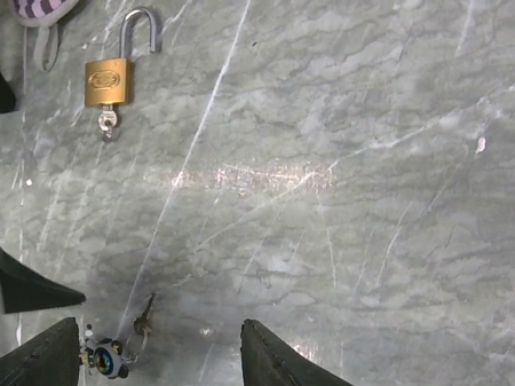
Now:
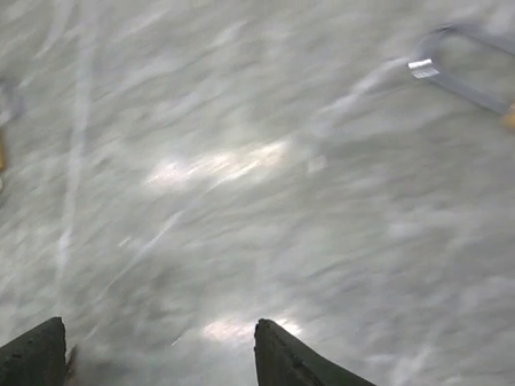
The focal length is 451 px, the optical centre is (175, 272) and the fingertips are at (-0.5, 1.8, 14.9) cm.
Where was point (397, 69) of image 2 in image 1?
out of view
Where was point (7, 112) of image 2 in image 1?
[147, 45]
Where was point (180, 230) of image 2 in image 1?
[308, 192]
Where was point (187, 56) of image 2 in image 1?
[362, 15]
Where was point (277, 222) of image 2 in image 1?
[422, 199]
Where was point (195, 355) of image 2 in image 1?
[291, 320]
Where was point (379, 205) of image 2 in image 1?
out of view
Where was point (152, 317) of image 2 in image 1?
[253, 275]
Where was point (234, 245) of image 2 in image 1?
[366, 215]
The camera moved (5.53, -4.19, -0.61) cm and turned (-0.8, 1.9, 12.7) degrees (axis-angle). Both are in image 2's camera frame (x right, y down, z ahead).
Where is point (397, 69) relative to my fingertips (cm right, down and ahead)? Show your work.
In image 1: out of view, so can't triangulate
Depth by eye ≈ 20.7 cm
Right of the camera = (x - centre x) * depth / focal length = (397 - 175) * 20.7 / 451 = 10.2 cm
Down from the camera = (y - centre y) * depth / focal length = (69 - 272) * 20.7 / 451 = -9.3 cm
From the fingertips = (right, down, depth) - fingertips = (10.2, -9.3, 20.7) - (-0.5, 1.8, 14.9) = (10.7, -11.1, 5.8) cm
Between the fingers? no
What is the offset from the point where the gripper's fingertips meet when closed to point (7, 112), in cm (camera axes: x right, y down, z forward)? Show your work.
In image 1: (147, 45)
Lens distortion: small
Corrected for the turn = (147, 45) rotated by (0.8, -1.9, -12.7) degrees = (81, 50)
Shift in x = 81 - 7 = 74 px
Pixels from centre = 81 - 175 = -94 px
Depth = (focal length * move right - pixels from centre * move ahead) / shift = (451 * 5.53 - (-94) * (-0.61)) / 74 = (2494.03 - 57.34) / 74 = 2436.69 / 74 = 32.9 cm
Right of the camera = (x - centre x) * depth / focal length = (7 - 175) * 32.9 / 451 = -12.3 cm
Down from the camera = (y - centre y) * depth / focal length = (112 - 272) * 32.9 / 451 = -11.7 cm
From the fingertips = (right, down, depth) - fingertips = (-12.3, -11.7, 32.9) - (-0.5, 1.8, 14.9) = (-11.8, -13.5, 18.0) cm
Between the fingers? no
